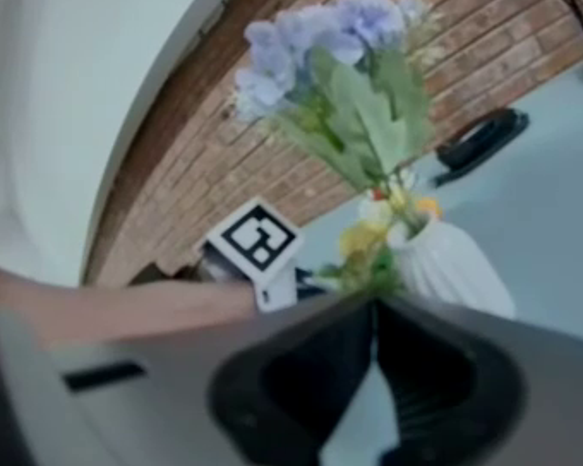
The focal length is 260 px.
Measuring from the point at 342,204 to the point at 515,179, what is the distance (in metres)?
0.533

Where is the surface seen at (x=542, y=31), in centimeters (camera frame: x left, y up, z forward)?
(-53.3, 42.5, 26.7)

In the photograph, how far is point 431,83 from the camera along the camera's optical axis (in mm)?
467

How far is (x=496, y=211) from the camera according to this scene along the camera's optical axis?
0.853 feet

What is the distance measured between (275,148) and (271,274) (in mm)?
614

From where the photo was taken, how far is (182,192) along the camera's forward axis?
1097 mm

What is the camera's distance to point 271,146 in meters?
0.770

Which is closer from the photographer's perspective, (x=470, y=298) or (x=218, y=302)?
(x=470, y=298)

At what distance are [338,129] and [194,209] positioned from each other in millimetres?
1077

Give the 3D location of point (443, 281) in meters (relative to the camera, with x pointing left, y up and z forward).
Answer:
(-0.095, -0.036, 0.151)

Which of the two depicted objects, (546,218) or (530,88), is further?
(530,88)

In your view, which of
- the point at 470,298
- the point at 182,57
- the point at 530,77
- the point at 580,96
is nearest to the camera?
the point at 470,298

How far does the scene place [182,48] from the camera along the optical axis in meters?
0.656

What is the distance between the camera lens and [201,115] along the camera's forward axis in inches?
32.49

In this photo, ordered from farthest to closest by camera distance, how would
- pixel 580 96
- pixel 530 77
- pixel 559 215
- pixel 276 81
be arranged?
pixel 530 77 → pixel 580 96 → pixel 559 215 → pixel 276 81

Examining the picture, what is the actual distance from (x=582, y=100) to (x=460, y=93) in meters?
0.283

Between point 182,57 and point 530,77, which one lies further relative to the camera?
point 182,57

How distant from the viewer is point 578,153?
0.182m

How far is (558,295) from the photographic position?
143 millimetres

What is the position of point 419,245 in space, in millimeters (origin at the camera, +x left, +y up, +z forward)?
(-77, -11, 148)

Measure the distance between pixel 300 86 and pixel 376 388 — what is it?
0.273 meters

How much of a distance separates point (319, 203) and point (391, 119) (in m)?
0.683

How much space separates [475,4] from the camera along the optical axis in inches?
12.28
